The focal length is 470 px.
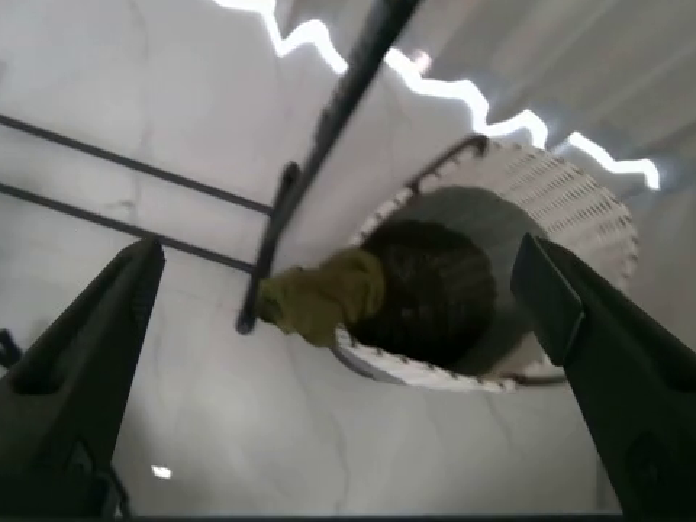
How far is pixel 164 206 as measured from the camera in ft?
3.255

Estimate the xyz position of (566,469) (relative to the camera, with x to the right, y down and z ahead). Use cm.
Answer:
(51.0, 49.1, 114.1)

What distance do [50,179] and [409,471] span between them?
3.258ft

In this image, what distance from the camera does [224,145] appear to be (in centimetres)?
107.5

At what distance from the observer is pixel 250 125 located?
1.111m

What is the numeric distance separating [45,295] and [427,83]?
1.066 meters

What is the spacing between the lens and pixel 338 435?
3.246ft

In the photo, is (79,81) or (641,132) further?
(641,132)

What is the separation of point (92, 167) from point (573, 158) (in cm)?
127.2

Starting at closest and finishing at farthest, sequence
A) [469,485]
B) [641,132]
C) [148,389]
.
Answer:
[148,389] < [469,485] < [641,132]

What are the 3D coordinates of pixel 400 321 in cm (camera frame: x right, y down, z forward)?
(11.6, 13.7, 108.0)

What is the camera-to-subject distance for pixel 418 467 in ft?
3.373

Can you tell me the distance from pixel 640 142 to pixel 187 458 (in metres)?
1.373

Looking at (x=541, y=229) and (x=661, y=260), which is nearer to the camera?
(x=541, y=229)

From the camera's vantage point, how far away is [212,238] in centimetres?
100.8

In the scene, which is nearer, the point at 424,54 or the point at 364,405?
the point at 364,405

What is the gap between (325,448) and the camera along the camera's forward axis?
0.974 meters

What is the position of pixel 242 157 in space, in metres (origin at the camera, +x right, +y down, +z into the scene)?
(-0.250, -0.245, 1.084)

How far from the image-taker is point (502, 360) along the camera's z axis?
2.583 feet

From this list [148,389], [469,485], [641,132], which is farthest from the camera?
[641,132]

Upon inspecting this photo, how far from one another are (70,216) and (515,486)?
1.146 meters

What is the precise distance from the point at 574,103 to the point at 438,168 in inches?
31.16

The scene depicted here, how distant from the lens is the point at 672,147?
51.43 inches
